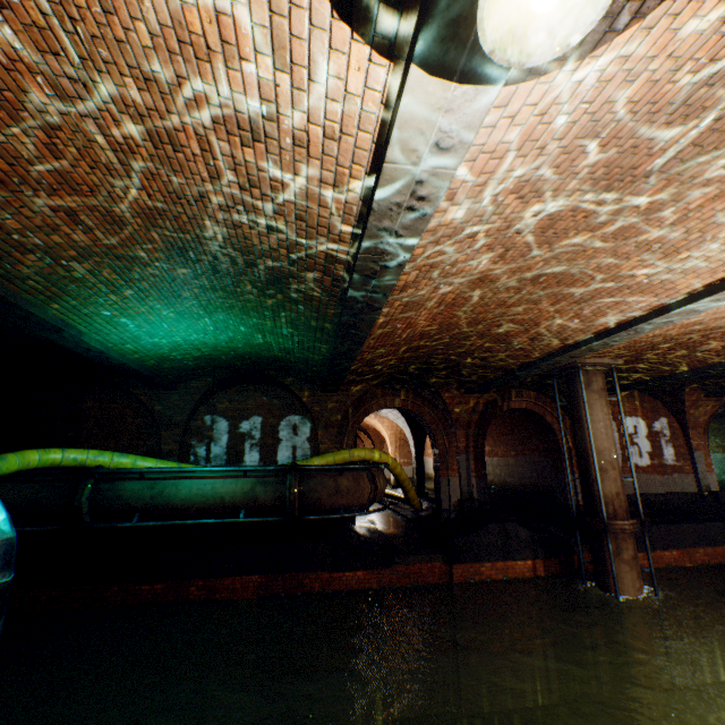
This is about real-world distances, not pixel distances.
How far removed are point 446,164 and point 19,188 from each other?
3.94 metres

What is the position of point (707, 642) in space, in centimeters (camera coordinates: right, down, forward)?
(1028, 836, 1080)

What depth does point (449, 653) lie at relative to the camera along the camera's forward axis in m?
9.82

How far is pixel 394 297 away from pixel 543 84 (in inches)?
126

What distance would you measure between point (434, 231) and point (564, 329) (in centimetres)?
463

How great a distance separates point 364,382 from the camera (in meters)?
11.9

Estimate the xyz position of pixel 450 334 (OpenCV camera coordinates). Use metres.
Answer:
(1.93, -0.61, 7.96)

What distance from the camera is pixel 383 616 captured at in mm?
9617

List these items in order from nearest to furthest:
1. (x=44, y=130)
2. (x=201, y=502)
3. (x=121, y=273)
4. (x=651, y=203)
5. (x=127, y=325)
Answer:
(x=44, y=130) → (x=651, y=203) → (x=121, y=273) → (x=127, y=325) → (x=201, y=502)

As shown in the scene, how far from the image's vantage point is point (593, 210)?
3.96 metres

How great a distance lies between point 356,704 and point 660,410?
15.5 metres

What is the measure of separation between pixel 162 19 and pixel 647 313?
7.11 meters

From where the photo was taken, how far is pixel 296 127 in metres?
2.71

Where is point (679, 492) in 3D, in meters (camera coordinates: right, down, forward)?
(12.47, 5.11, 14.27)

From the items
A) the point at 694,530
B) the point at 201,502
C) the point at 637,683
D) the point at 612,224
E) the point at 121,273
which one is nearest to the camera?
the point at 612,224

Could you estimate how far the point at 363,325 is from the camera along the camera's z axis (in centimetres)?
597

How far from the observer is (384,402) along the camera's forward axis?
44.0 ft

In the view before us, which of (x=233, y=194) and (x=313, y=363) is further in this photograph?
(x=313, y=363)

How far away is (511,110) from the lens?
98.5 inches

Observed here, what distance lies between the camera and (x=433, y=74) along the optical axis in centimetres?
206

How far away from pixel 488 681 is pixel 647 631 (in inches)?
163

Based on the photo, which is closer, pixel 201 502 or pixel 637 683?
pixel 201 502

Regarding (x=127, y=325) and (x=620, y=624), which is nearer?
(x=127, y=325)
